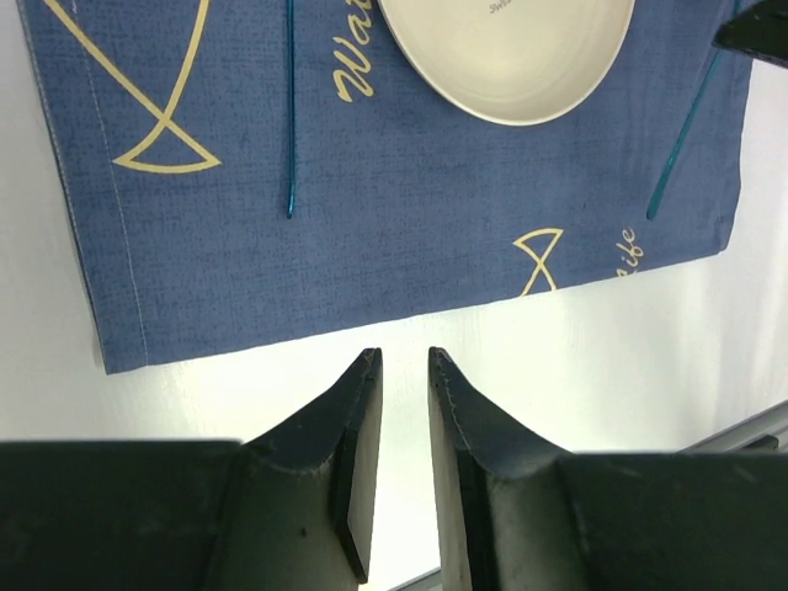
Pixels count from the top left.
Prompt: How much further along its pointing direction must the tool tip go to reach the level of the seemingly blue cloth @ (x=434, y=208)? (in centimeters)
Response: About 17.1 cm along the axis.

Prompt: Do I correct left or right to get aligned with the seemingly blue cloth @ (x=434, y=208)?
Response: My answer: right.

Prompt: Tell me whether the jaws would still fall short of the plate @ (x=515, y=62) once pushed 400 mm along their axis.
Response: No

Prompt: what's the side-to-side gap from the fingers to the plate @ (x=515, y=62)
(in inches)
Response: 2.9 in right to line up with the plate @ (x=515, y=62).

